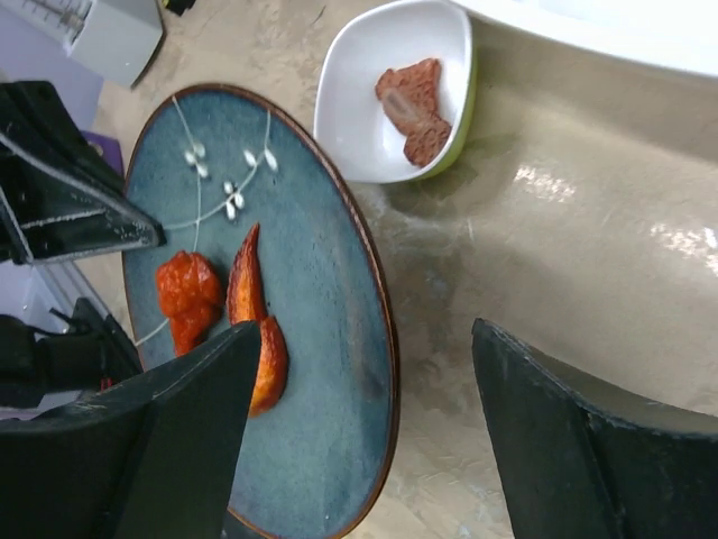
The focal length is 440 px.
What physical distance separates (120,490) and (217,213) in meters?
0.166

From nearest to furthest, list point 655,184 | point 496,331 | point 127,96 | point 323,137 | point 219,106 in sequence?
point 496,331 → point 219,106 → point 655,184 → point 323,137 → point 127,96

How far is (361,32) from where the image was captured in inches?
10.46

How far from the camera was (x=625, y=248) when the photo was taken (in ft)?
0.698

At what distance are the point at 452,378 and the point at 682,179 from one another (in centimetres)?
15.5

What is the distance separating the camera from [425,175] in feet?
0.785

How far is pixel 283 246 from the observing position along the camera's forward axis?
18.6 centimetres

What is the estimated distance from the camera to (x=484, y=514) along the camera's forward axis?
9.74 inches

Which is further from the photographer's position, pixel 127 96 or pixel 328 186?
pixel 127 96

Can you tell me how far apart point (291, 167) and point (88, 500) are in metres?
0.127

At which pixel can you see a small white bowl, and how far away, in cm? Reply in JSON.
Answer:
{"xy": [352, 126], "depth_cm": 28.7}

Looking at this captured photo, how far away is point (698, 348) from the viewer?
0.194 m

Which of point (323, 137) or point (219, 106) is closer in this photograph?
point (219, 106)

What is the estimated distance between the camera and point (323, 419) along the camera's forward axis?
18.2 centimetres

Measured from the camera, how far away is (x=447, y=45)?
0.254 metres

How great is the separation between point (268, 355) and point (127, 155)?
1.475 feet

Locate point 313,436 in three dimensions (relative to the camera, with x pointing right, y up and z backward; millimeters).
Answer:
(-23, -68, -187)

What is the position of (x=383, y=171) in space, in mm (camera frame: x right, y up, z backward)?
(10, 67, -280)
